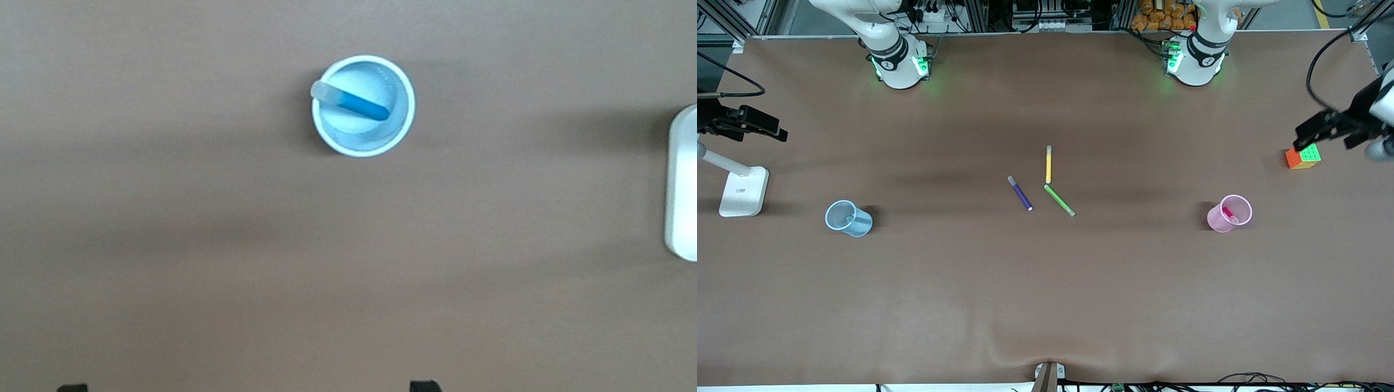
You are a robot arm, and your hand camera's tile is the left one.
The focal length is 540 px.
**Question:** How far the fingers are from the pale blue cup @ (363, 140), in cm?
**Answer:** 39.6 centimetres

